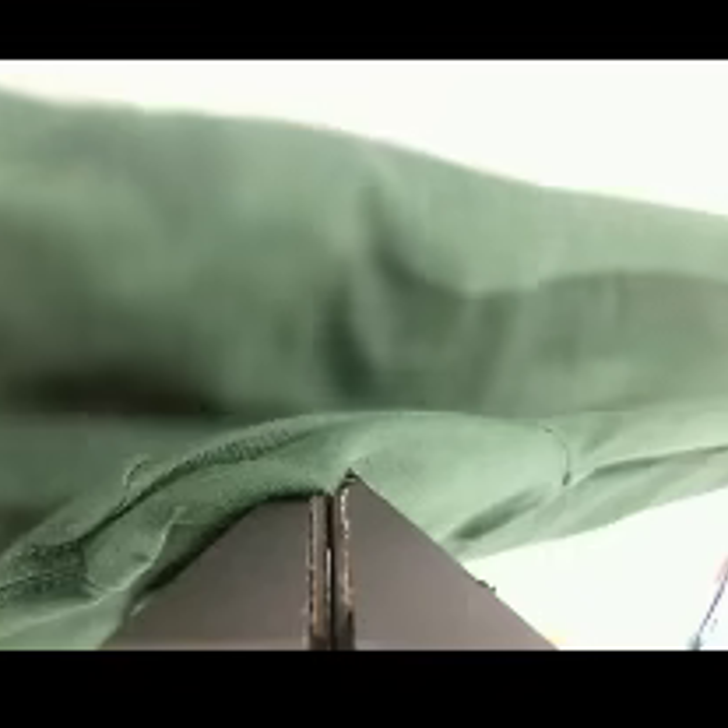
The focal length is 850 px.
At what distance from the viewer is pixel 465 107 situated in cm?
28.8

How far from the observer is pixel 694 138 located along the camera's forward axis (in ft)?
1.320

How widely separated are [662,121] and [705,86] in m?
0.035

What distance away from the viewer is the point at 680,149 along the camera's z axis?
15.59 inches

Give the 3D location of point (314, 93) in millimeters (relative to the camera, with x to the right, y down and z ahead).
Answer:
(-14, -77, 242)

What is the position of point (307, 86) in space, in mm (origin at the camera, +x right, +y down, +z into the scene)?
(-16, -79, 239)

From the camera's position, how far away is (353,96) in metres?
0.252

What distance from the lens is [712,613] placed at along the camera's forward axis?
0.739m

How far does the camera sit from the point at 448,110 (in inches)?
11.12

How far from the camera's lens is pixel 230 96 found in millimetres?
221

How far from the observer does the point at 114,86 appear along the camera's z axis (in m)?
0.198

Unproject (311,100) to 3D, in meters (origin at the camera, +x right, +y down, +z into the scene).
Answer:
(-0.015, -0.075, 0.242)

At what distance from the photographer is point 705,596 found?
708mm

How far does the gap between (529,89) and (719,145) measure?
162 millimetres
